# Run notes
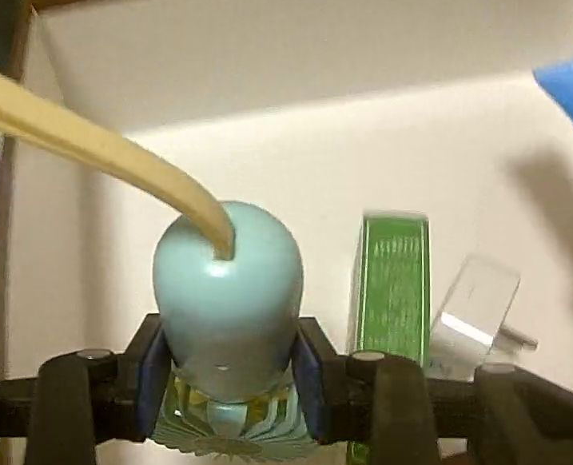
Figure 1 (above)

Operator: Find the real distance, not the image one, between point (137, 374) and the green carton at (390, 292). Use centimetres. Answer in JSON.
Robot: {"result_cm": 15.5}
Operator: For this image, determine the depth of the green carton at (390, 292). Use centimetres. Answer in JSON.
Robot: {"result_cm": 24.8}
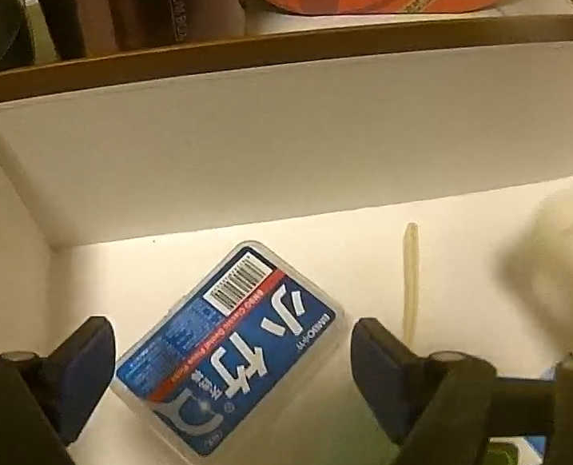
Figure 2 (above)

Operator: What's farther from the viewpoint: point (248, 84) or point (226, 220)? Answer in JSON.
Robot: {"result": "point (226, 220)"}
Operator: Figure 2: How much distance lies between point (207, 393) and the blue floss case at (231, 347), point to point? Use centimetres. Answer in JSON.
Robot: {"result_cm": 2.0}
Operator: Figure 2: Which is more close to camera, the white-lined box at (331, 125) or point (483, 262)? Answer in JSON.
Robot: {"result": "white-lined box at (331, 125)"}
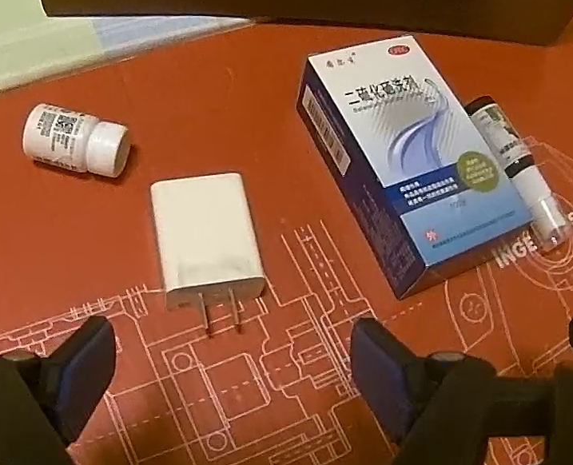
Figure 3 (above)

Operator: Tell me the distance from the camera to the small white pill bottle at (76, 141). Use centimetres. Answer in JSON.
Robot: {"result_cm": 25.9}
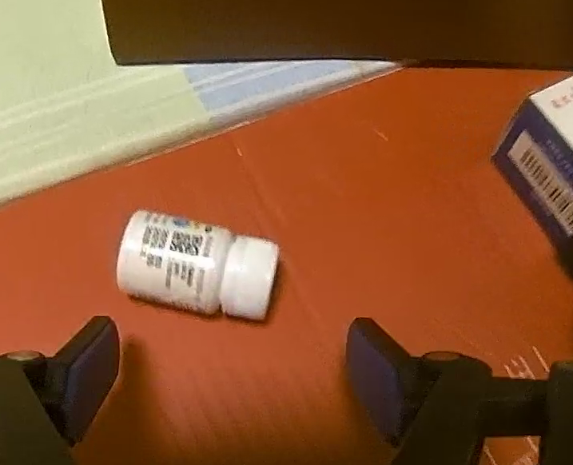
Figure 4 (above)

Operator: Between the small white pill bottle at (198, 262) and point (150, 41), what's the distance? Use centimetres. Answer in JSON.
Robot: {"result_cm": 10.3}
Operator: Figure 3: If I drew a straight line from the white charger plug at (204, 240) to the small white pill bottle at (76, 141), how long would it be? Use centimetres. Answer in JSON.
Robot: {"result_cm": 7.8}
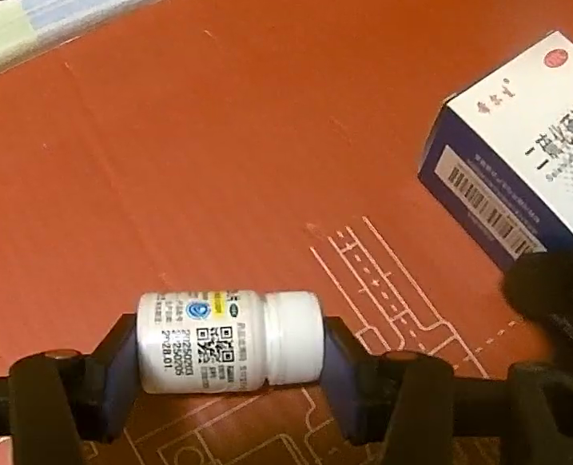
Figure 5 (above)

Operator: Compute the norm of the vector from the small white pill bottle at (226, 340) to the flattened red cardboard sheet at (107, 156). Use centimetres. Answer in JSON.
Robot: {"result_cm": 9.4}
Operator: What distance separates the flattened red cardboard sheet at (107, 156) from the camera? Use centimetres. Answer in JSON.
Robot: {"result_cm": 20.2}
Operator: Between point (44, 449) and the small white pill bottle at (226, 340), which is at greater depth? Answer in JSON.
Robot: {"result": "small white pill bottle at (226, 340)"}
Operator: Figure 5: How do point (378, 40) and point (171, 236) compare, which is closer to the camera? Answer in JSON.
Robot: {"result": "point (171, 236)"}
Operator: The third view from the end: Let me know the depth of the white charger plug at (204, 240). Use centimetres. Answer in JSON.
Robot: {"result_cm": 24.5}
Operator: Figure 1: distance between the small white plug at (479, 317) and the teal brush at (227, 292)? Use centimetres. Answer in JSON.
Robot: {"result_cm": 15.9}
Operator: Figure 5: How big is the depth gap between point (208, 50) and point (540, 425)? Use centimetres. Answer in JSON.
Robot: {"result_cm": 14.9}
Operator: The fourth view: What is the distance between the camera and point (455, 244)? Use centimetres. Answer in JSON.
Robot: {"result_cm": 22.0}
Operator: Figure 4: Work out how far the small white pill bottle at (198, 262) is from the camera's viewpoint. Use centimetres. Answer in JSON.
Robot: {"result_cm": 17.6}
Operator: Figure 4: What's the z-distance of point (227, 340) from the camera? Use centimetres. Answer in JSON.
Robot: {"result_cm": 19.2}
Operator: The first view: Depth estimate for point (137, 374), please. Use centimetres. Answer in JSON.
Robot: {"result_cm": 11.0}
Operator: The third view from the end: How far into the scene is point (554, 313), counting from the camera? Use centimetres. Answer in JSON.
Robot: {"result_cm": 28.8}
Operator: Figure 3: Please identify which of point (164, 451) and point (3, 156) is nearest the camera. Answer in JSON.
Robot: {"result": "point (164, 451)"}
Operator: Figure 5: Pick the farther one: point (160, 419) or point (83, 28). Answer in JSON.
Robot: {"result": "point (83, 28)"}
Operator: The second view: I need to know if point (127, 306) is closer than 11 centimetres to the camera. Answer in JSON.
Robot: {"result": false}
